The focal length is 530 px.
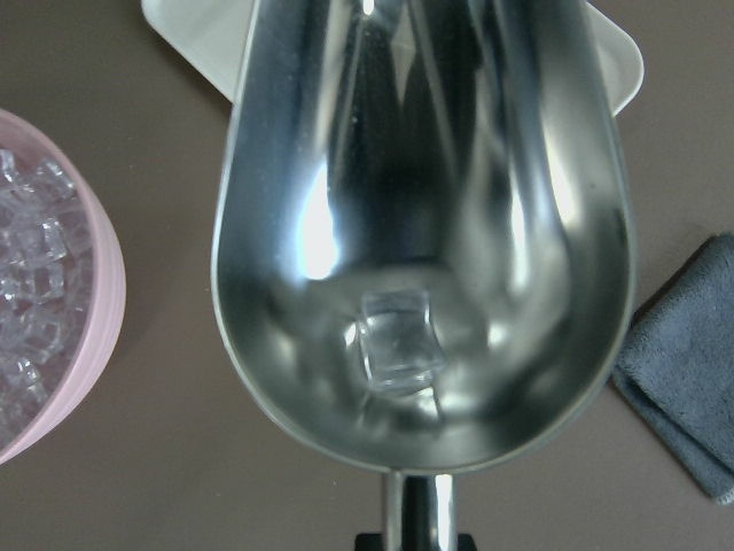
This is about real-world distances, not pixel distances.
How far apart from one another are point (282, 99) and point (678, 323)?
289mm

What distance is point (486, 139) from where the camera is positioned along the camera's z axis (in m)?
0.14

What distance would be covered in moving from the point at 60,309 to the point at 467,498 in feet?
0.86

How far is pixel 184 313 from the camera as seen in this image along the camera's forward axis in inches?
13.58

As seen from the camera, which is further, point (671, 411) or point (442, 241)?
point (671, 411)

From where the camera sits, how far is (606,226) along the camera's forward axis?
138 millimetres

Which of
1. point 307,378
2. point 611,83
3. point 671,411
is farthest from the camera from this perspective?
point 611,83

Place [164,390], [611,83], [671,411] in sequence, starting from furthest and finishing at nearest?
[611,83], [164,390], [671,411]

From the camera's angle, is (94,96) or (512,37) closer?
(512,37)

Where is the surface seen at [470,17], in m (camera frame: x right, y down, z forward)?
(0.027, -0.067, 0.138)

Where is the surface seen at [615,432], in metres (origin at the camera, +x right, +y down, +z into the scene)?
(0.151, 0.097, 0.323)

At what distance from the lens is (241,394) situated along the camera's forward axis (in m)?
0.34

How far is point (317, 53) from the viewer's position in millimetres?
135

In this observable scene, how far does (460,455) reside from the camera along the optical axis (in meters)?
0.12

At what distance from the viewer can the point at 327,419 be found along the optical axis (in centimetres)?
12.6

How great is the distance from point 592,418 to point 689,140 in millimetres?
197

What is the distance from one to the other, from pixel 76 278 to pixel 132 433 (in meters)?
0.10

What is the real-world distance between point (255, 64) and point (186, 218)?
247 mm

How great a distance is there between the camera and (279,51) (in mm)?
131

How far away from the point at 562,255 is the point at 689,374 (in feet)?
0.78

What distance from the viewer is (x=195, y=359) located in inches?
13.36

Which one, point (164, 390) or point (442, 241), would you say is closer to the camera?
point (442, 241)

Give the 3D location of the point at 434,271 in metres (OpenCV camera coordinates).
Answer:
(0.018, -0.001, 0.142)
